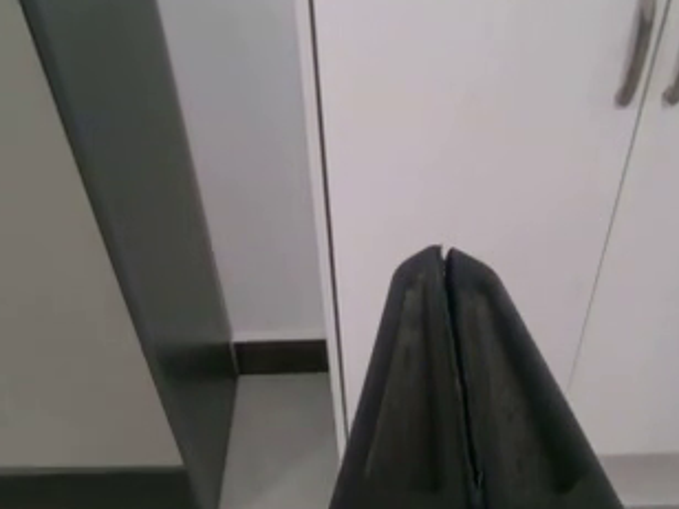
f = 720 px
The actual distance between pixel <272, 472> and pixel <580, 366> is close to 551mm.
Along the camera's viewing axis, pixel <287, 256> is 1163mm out.
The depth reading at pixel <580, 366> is 857mm.
